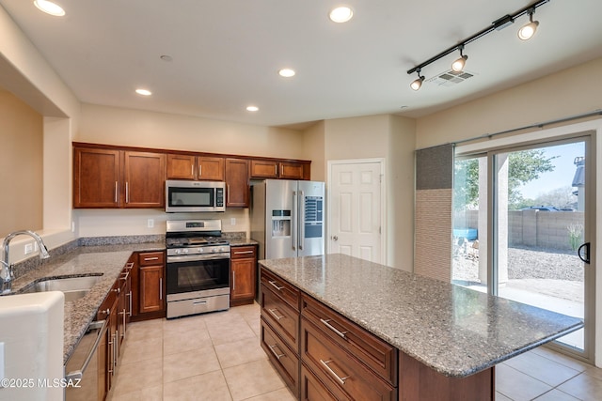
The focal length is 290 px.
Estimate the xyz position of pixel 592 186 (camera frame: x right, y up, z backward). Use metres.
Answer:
(2.68, 0.13, -2.64)

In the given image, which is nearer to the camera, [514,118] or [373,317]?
[373,317]

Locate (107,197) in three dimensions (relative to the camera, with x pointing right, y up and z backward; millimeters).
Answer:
(-2384, 35, -3535)

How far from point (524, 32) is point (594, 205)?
1845 millimetres

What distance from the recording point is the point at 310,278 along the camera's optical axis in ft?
6.72

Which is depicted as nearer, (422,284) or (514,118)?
(422,284)

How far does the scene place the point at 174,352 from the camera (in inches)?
110

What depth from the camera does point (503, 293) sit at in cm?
340

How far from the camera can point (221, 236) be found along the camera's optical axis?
4379 mm

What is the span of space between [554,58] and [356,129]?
7.41ft

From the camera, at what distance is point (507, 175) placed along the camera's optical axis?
3.36 metres

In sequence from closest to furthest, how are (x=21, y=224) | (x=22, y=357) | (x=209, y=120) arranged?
1. (x=22, y=357)
2. (x=21, y=224)
3. (x=209, y=120)

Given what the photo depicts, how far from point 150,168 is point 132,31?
1944mm

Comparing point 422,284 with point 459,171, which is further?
point 459,171

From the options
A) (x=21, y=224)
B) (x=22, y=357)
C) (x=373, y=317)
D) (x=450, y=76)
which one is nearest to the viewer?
(x=22, y=357)

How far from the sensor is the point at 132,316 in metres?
3.44

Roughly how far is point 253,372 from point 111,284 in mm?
1364

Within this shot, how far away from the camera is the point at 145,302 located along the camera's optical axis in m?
3.46

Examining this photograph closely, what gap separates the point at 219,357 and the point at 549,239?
11.6 feet

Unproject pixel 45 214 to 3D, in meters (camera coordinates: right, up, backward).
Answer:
(-2.81, -0.16, -3.16)

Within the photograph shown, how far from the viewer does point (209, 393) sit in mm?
2211

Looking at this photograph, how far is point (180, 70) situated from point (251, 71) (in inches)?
27.1

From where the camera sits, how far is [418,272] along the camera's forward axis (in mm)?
4352
